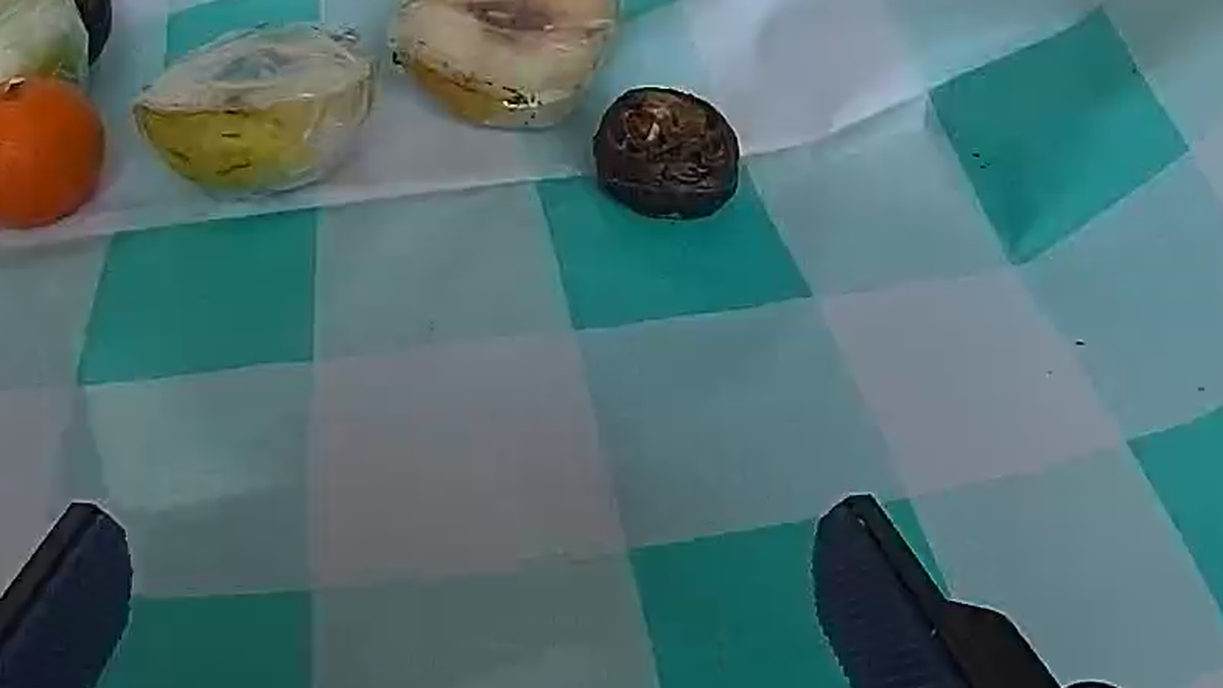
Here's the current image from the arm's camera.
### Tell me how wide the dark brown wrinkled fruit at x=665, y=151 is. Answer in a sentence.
A gripper closing on the dark brown wrinkled fruit at x=665, y=151 needs an opening of about 1.4 in.

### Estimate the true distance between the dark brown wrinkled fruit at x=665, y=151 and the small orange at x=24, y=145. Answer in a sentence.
A straight line from the dark brown wrinkled fruit at x=665, y=151 to the small orange at x=24, y=145 would be 6.5 in long.

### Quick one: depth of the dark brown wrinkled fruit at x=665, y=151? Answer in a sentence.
Relative to the camera, the dark brown wrinkled fruit at x=665, y=151 sits at a depth of 9.0 in.

